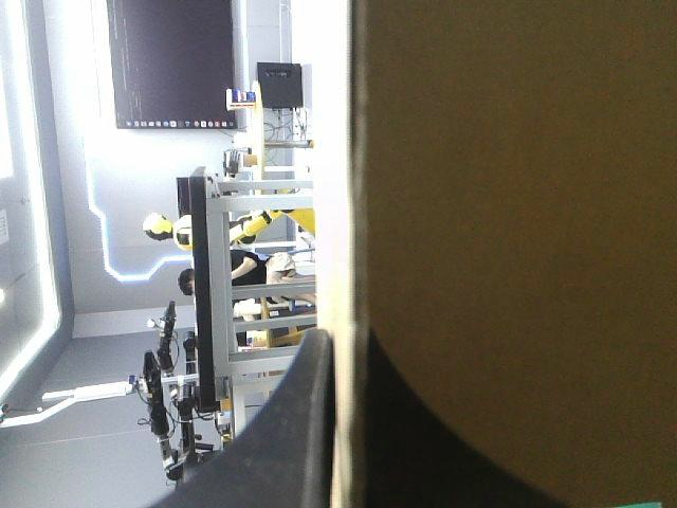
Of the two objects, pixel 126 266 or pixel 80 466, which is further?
pixel 126 266

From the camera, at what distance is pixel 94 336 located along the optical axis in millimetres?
5311

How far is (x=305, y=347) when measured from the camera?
10.4 centimetres

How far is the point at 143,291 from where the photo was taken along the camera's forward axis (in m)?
5.411

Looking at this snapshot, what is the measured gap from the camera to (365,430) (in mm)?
77

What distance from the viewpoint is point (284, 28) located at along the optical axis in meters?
4.947

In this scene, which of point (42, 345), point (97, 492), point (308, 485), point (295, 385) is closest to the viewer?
point (308, 485)

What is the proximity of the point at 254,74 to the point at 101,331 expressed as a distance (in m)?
2.995

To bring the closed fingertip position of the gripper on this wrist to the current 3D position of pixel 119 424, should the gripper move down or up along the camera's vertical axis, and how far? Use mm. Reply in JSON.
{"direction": "down", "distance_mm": 1349}

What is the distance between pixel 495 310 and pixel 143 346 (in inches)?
213.03

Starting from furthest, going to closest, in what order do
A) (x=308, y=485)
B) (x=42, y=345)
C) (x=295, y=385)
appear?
(x=42, y=345), (x=295, y=385), (x=308, y=485)

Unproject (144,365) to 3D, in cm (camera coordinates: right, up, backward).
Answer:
(-65.8, -47.8, -182.8)

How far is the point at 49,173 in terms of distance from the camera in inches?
192.40

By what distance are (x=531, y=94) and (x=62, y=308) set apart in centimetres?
570.0

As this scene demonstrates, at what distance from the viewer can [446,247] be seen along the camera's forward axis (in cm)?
9.7

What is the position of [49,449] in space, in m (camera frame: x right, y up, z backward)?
(-1.877, -1.461, -3.485)

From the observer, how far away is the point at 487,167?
3.70 inches

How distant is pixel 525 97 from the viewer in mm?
92

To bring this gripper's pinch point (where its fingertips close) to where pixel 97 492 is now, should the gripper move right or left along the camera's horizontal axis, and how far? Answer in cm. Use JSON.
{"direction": "left", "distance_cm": 140.5}

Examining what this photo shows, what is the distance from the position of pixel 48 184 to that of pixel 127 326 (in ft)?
5.187

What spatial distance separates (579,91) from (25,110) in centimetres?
542.0

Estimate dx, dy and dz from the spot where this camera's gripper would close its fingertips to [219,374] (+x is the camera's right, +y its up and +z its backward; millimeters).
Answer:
(-380, -451, -1612)

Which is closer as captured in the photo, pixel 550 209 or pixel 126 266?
pixel 550 209

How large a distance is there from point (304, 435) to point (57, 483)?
12.684 ft

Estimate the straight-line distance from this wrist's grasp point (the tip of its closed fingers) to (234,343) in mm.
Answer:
1748

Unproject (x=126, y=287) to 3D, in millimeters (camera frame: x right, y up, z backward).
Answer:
(-2122, -607, -5376)
